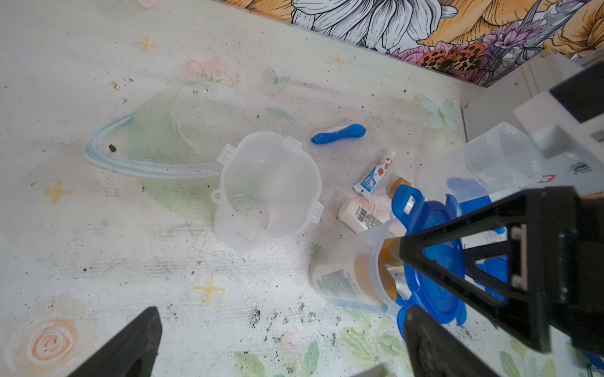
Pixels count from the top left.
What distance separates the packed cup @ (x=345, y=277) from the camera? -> 0.237m.
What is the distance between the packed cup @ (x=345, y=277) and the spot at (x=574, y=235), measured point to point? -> Somewhere around 0.156m.
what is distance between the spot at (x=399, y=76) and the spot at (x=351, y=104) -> approx 0.165m
